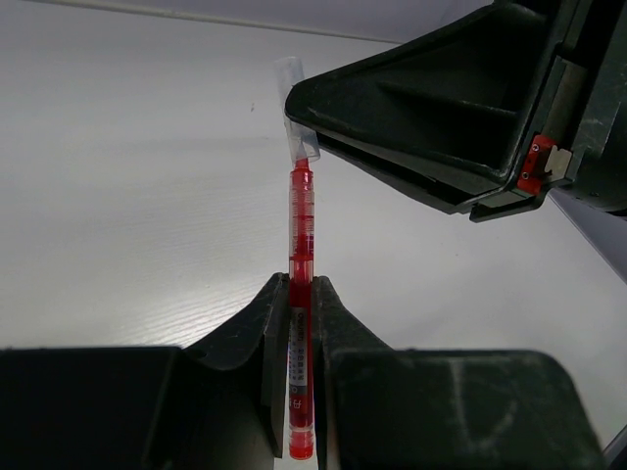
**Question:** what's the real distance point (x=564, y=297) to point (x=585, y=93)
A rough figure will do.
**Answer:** I'd say 0.46 m.

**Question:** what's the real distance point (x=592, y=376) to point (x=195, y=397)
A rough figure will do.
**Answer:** I'd say 0.53 m.

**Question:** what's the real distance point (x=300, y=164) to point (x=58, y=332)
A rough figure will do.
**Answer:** I'd say 0.23 m.

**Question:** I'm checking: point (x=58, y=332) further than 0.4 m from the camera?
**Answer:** no

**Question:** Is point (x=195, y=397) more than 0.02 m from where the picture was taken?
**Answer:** yes

